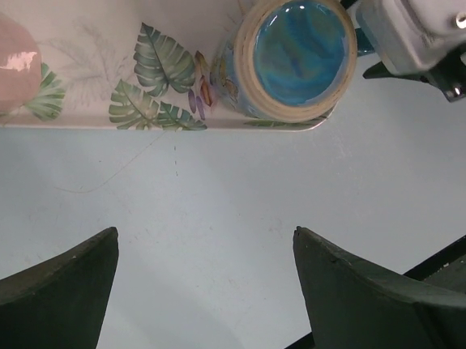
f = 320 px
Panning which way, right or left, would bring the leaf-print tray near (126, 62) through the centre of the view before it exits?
left
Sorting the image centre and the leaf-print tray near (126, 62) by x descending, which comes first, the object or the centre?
the centre
